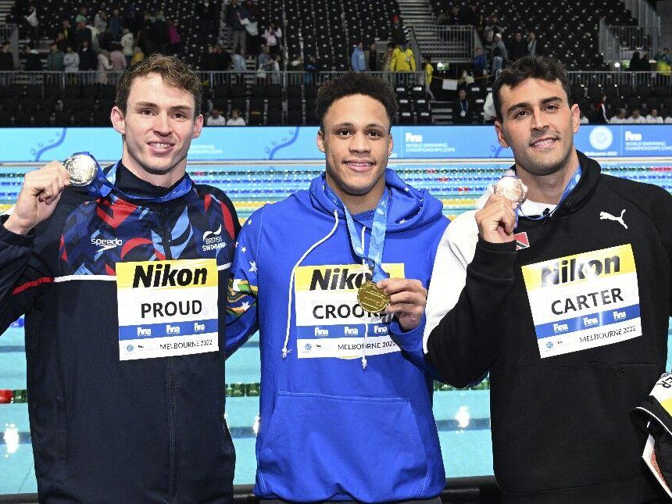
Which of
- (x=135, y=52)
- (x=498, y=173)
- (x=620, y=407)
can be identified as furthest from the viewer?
(x=135, y=52)

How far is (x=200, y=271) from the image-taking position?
2.25 metres

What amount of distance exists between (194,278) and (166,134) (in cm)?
41

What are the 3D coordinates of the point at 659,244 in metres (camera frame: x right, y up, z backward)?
(0.88, 0.02, -2.18)

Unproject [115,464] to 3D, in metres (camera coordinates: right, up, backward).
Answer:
(-0.57, -0.55, -2.08)

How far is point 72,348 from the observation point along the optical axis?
2.11 m

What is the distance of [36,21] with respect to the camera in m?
20.4

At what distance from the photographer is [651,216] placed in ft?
7.27

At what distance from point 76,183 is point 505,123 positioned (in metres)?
1.20

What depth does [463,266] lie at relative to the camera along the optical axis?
84.3 inches

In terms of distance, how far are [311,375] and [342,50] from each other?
18.9 m

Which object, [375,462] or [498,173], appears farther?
[498,173]

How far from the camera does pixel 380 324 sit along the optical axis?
226 centimetres

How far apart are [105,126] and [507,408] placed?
13.3m

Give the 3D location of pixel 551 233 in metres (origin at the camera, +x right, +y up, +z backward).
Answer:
(0.59, 0.05, -2.20)

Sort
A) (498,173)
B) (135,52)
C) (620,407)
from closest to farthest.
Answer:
(620,407), (498,173), (135,52)

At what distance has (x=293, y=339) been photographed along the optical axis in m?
2.22

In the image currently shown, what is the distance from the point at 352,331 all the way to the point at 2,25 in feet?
66.8

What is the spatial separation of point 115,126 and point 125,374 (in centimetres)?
74

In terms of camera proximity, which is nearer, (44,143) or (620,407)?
(620,407)

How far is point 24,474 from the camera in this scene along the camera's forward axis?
360 cm

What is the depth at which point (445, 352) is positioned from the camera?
208cm

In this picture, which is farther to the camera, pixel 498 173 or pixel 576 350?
pixel 498 173
